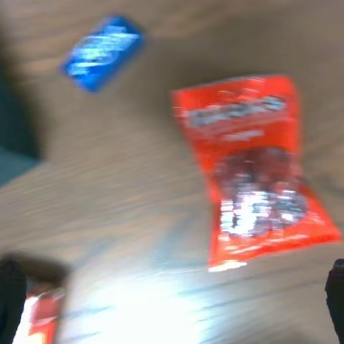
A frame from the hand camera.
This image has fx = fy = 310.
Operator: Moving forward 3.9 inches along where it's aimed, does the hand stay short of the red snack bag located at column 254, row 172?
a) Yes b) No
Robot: a
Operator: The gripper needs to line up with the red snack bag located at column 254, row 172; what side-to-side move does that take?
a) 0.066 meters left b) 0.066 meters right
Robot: b
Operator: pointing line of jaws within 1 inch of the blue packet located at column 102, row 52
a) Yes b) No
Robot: b
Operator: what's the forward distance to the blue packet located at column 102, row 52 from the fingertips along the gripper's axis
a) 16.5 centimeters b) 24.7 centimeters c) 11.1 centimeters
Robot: b
